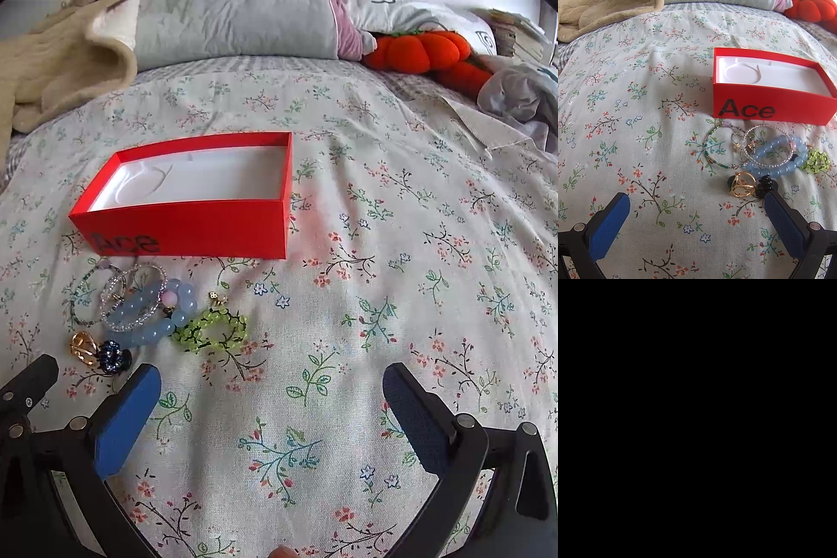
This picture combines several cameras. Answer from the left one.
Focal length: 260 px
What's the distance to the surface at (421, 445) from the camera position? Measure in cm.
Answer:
6.5 centimetres
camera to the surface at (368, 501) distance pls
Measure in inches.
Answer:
4.2 inches
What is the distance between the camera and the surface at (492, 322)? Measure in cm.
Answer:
16.3 centimetres
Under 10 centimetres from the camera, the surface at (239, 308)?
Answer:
Nope
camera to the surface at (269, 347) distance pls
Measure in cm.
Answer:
15.9 centimetres
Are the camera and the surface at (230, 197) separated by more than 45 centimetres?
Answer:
Nope
